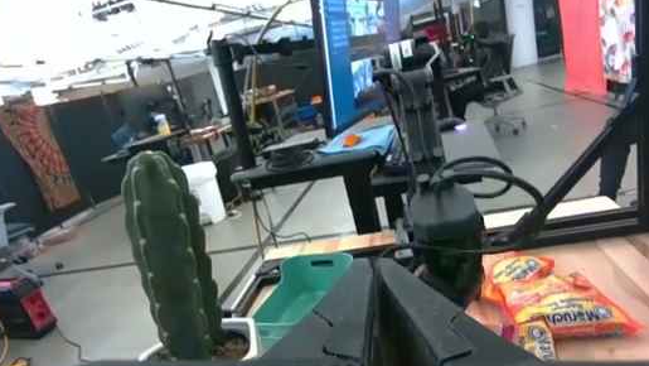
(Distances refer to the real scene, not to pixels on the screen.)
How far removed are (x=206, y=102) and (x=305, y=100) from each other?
126.9 centimetres

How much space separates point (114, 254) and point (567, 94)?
19.519 ft

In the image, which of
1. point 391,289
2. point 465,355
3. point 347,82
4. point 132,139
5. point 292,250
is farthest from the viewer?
point 132,139

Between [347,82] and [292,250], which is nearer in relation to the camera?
[292,250]

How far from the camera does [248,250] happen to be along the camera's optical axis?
3.464 metres

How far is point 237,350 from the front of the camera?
43.3 centimetres

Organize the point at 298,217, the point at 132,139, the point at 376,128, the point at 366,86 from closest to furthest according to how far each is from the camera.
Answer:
the point at 366,86 → the point at 376,128 → the point at 298,217 → the point at 132,139

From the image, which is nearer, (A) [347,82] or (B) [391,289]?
(B) [391,289]

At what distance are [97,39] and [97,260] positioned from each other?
2.799 meters

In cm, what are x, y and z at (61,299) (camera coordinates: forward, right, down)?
(341.5, -221.3, 98.1)

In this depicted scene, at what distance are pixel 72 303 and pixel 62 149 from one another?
9.378 feet

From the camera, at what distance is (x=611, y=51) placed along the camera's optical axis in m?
4.888

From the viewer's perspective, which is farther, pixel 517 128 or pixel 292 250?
pixel 517 128

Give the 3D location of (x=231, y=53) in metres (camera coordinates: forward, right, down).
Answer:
(1.248, -0.278, -0.385)

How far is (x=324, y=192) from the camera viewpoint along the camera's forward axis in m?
4.394

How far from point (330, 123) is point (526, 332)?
2.234 feet

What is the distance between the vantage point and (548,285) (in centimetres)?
54.4

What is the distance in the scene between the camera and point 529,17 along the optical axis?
197.98 inches

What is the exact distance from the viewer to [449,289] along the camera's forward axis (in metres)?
0.379

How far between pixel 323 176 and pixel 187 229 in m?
0.830

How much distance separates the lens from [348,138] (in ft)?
4.310

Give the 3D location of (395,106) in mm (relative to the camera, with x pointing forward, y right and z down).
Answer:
(514, 89, -95)

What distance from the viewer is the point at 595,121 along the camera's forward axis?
434.8 cm
